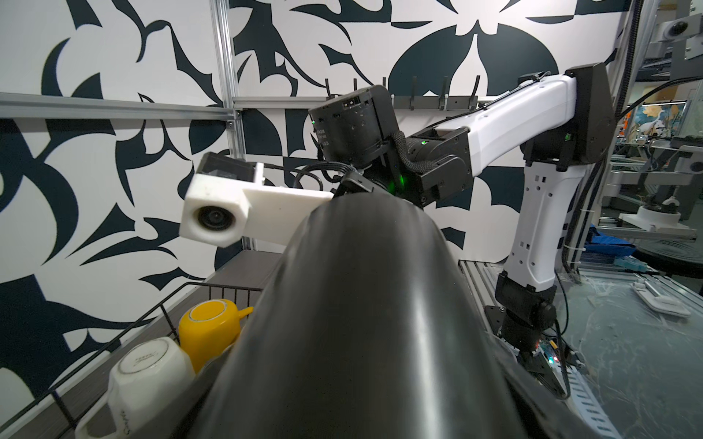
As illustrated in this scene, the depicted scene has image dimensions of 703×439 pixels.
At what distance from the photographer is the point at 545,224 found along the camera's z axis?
14.67 inches

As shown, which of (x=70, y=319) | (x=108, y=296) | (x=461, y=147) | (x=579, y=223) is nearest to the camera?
(x=461, y=147)

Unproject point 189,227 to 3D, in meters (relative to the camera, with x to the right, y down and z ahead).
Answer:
(-0.099, 0.009, 0.142)

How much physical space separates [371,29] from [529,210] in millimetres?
565

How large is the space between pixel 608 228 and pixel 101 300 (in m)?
1.557

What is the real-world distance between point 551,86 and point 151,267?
0.796 metres

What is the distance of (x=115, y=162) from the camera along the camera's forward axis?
0.479 metres

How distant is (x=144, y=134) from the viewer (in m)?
0.530

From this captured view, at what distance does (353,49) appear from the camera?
0.666 meters

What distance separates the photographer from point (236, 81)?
74.6cm

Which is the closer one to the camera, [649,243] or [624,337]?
[624,337]

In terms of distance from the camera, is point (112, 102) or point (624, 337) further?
point (624, 337)

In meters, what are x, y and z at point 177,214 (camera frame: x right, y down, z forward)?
(-0.463, 0.010, 0.617)

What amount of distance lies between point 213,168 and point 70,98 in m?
0.466

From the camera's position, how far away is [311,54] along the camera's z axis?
2.259ft

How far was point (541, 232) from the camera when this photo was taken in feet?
1.239

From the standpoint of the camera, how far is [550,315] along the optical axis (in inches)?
16.38

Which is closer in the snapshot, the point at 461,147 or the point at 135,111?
the point at 461,147

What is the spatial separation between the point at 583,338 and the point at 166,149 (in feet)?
3.259

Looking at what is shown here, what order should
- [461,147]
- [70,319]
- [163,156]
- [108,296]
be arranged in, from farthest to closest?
[163,156]
[108,296]
[70,319]
[461,147]

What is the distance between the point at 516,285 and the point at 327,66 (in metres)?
0.672

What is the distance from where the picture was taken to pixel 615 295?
0.630 metres

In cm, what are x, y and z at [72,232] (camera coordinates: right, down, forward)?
(-49.8, 3.6, 42.3)
